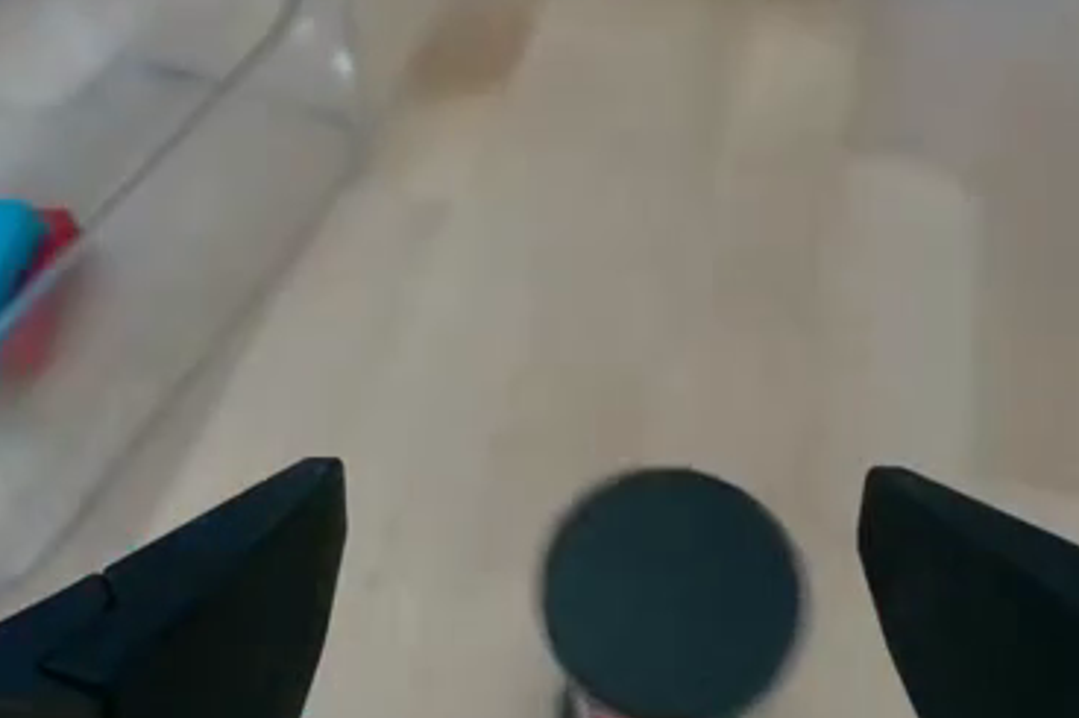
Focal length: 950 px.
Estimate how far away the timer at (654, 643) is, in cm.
15.4
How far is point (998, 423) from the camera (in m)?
0.288
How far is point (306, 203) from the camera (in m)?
0.371
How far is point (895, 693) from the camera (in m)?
0.244
